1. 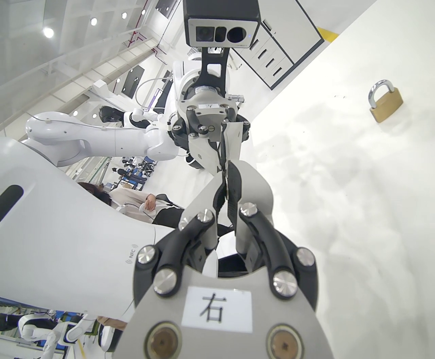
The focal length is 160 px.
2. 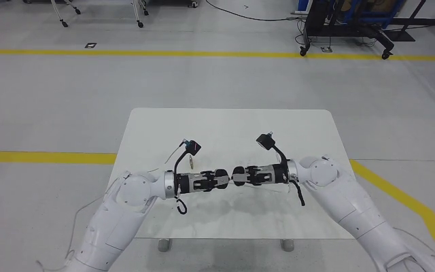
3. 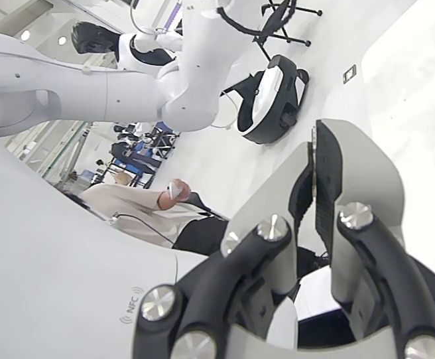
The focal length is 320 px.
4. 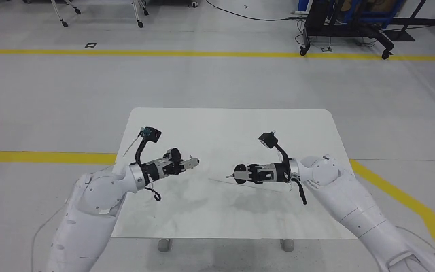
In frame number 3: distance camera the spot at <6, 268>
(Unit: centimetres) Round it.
36 cm.
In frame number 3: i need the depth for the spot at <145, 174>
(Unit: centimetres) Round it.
It's roughly 454 cm from the lens.
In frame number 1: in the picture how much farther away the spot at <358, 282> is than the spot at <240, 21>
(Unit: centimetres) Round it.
Something like 5 cm.
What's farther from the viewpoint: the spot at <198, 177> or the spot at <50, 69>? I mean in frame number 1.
It would be the spot at <50, 69>.
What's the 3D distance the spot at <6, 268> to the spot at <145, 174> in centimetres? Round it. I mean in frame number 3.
Looks like 425 cm.
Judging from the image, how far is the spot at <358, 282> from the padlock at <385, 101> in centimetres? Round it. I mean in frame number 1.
They're about 25 cm apart.
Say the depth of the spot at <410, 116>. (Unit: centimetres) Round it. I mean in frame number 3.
Around 36 cm.
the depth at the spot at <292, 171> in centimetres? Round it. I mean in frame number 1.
About 35 cm from the camera.
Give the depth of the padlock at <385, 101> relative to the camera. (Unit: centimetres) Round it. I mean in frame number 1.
22 cm, roughly.
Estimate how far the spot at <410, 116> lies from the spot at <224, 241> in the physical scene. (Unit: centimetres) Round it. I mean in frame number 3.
Straight line: 38 cm.
